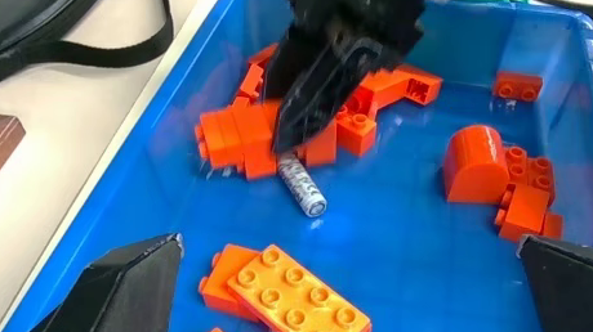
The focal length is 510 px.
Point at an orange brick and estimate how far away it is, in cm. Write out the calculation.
Position in the image: (521, 215)
Edge pixels: (513, 241), (531, 187)
Span in pixels = √((531 - 513)² + (241 - 187)²) = 57 px
Physical span ≈ 3.1 cm
Distance = focal length · physical span / span in pixels = 510 · 3.1 / 57 = 27.7 cm
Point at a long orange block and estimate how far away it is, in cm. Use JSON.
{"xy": [317, 322], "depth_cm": 20.9}
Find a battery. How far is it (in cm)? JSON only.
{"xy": [294, 174], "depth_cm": 27.5}
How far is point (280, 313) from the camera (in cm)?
21.2
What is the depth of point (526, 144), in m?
0.307
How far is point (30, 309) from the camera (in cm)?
17.9
